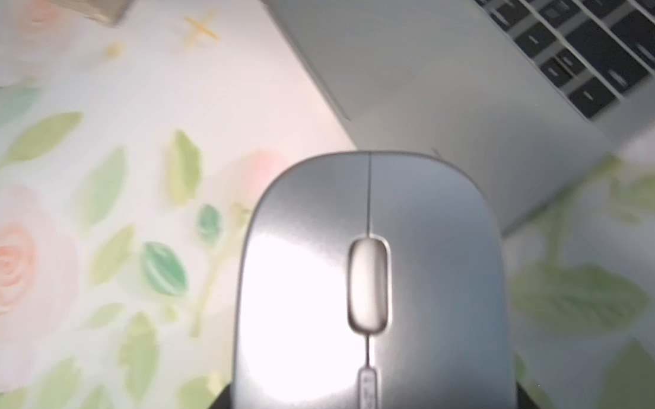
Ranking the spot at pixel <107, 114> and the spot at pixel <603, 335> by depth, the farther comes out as the spot at pixel <107, 114>.
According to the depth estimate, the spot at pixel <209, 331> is 211 mm from the camera.
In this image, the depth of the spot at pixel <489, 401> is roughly 69 mm.
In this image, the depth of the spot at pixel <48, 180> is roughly 266 mm.
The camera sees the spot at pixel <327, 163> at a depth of 80 mm.
